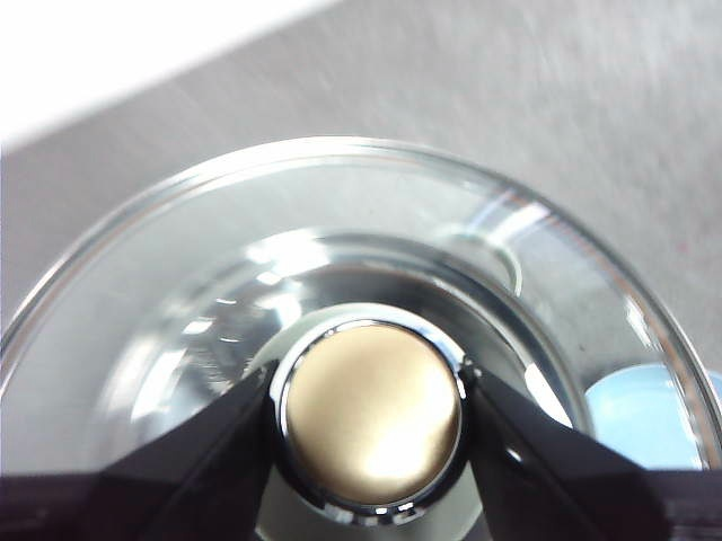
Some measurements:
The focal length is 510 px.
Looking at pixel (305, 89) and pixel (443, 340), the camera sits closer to pixel (443, 340).
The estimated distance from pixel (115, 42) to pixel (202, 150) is 6.0 inches.
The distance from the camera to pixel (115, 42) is 21.4 inches.
